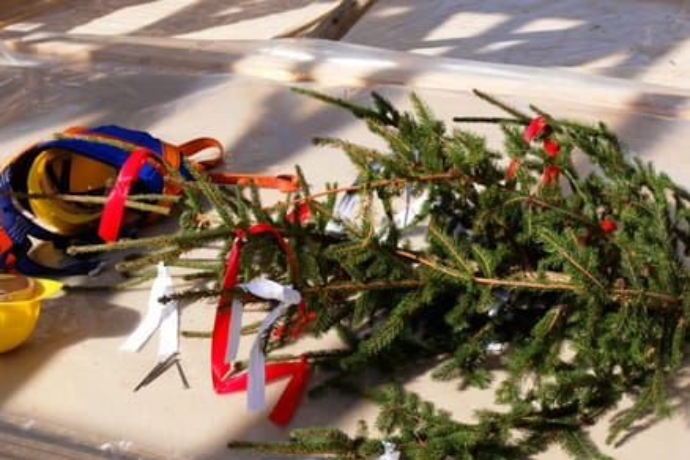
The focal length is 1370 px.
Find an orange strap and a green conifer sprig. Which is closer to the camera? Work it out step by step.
Orange strap: pixel (257, 180), depth: about 385.8 cm
Green conifer sprig: pixel (484, 284), depth: about 290.5 cm
Comparison: 290.5 < 385.8
Closer: green conifer sprig
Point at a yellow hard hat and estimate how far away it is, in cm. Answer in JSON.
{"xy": [66, 181], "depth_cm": 363.8}
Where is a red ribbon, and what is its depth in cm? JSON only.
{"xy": [224, 333], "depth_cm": 294.4}
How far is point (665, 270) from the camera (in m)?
2.915
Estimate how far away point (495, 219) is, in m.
3.027
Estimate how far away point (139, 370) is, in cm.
316.9
